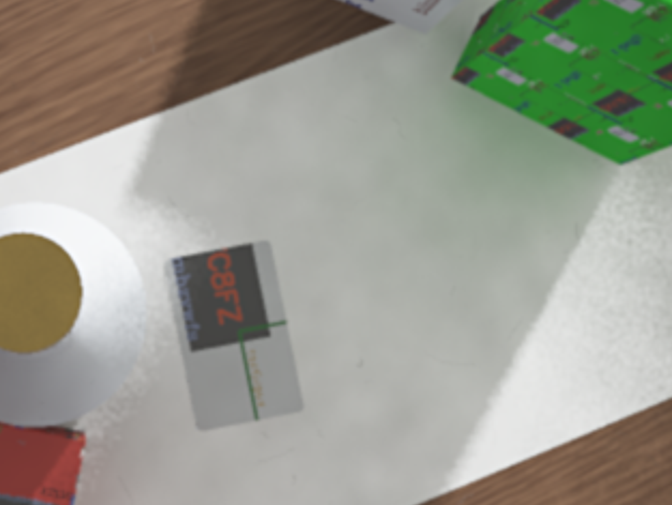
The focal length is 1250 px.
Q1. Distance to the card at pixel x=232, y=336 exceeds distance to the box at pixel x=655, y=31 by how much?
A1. Approx. 10.4 cm

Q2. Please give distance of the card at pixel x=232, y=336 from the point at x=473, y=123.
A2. Approx. 16.3 cm

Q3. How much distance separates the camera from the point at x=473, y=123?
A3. Approx. 64.9 cm

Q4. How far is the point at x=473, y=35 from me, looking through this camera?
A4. Approx. 64.7 cm

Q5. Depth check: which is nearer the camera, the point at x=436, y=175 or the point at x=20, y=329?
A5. The point at x=20, y=329

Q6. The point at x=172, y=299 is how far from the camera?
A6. Approx. 60.7 cm

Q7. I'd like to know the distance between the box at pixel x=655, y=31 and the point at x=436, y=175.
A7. Approx. 16.0 cm

